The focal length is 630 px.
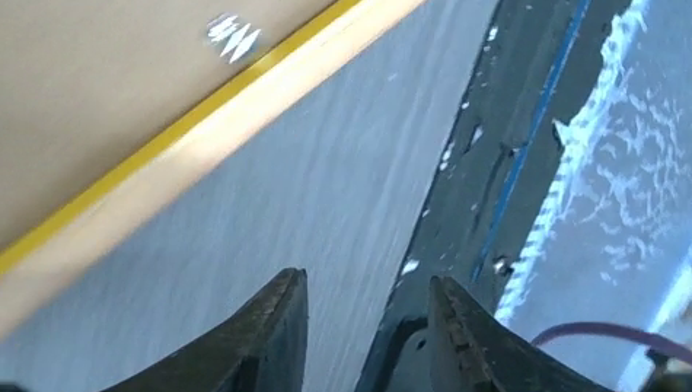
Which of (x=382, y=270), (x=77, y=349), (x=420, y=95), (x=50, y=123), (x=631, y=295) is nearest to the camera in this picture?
(x=50, y=123)

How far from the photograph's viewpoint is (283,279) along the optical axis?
13.7cm

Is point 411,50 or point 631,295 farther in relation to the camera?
point 631,295

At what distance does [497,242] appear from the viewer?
0.344m

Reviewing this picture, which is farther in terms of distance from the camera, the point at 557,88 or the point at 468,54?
the point at 557,88

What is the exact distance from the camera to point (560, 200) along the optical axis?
14.68 inches

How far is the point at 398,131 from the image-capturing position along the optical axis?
25.5 centimetres

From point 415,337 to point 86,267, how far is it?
0.185 metres

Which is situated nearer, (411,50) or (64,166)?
(64,166)

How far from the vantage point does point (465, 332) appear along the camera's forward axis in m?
0.100

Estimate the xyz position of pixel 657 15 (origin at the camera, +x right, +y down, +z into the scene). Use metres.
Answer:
(0.178, -0.103, 0.350)

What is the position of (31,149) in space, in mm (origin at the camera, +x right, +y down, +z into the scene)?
(-78, -12, 160)

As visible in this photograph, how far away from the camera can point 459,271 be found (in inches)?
13.13

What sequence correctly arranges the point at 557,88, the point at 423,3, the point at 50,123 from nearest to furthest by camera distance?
the point at 50,123
the point at 423,3
the point at 557,88

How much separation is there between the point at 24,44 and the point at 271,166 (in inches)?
3.51

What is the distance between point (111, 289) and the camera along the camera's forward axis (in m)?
0.199

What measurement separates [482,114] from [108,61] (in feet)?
0.576

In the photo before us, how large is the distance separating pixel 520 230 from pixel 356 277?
0.406ft

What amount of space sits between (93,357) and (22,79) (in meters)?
0.097

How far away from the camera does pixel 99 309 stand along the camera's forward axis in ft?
0.656

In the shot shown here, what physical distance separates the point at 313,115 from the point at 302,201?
0.034 meters

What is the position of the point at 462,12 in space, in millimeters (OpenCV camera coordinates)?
(47, -73, 249)

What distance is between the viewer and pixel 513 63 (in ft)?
0.937
